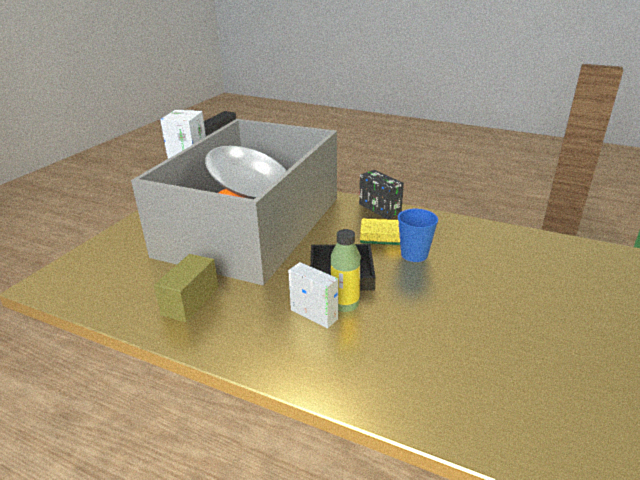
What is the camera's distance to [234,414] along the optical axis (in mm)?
1537

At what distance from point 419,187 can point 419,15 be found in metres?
1.486

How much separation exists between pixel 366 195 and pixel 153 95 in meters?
3.264

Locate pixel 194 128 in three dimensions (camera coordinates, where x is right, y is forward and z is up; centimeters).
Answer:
(-28.3, 113.6, 25.2)

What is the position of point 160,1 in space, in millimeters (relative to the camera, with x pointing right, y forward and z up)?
(-1196, 3775, 1788)

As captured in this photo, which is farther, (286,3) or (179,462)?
(286,3)

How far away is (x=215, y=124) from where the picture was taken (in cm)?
298.0

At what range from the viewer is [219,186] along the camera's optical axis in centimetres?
118.8

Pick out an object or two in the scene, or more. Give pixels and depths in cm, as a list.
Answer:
- sponge (380, 232): 102.7 cm
- block (186, 287): 82.0 cm

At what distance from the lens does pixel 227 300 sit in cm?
88.9

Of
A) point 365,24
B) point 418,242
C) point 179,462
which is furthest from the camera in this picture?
point 365,24

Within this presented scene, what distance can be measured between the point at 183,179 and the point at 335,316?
18.10 inches

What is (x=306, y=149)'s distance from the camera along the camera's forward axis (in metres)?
1.179

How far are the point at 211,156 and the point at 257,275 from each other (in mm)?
298

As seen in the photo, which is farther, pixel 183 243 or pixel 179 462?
pixel 179 462

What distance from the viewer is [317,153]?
3.447ft

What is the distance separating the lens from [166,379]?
1663 millimetres

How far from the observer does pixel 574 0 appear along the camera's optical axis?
3.124 meters
